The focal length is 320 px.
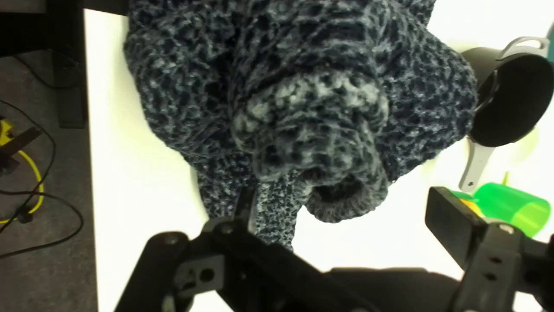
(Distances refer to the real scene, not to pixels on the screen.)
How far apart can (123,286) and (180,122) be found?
0.349 m

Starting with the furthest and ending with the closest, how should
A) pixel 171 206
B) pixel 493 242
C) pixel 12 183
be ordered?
pixel 12 183, pixel 171 206, pixel 493 242

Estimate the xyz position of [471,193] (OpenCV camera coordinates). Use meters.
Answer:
(0.306, 0.058, 0.503)

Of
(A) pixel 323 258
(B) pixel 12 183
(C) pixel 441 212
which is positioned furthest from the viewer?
(B) pixel 12 183

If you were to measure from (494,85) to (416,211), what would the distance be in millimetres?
224

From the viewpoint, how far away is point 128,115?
1.210 ft

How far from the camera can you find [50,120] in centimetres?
107.8

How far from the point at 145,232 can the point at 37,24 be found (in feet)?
2.235

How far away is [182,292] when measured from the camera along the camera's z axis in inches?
4.28

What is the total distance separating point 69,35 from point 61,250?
0.829m

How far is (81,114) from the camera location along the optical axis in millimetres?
1057

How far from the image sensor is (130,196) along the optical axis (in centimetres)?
41.3

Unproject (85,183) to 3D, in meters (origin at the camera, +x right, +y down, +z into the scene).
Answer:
(-0.718, 0.102, 1.189)

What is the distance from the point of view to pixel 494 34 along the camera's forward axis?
0.404 metres

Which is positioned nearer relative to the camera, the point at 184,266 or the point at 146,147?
the point at 184,266

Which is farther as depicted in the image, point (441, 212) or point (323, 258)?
point (323, 258)

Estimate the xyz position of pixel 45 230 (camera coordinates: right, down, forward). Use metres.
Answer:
(-0.891, 0.283, 1.219)

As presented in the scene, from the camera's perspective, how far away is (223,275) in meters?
0.117

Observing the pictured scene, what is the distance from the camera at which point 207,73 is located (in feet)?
0.761

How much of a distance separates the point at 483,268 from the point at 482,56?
1.232 ft

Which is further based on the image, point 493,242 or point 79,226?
point 79,226

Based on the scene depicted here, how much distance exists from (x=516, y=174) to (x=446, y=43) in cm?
27.6

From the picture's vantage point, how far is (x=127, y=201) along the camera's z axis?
1.362 feet
